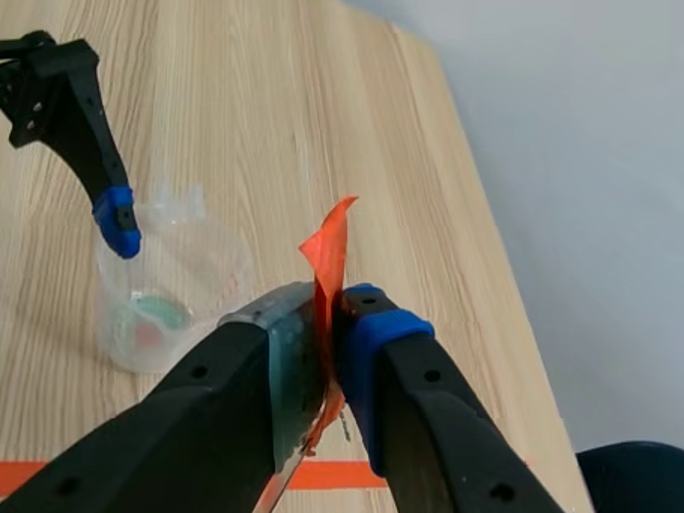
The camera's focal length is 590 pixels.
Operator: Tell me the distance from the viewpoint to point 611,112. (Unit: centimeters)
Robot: 83.4
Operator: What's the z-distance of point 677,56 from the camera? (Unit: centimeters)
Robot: 75.6
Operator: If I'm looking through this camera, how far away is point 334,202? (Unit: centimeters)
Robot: 59.7
